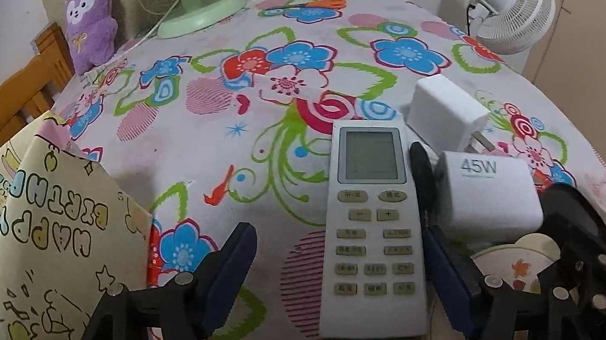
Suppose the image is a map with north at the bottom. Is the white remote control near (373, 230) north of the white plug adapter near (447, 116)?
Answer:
Yes.
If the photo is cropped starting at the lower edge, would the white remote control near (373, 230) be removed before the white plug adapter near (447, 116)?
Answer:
Yes.
